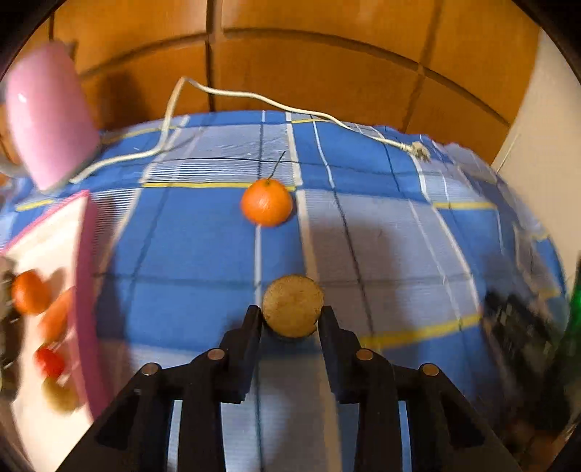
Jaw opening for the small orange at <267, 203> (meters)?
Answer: Around 0.037 m across.
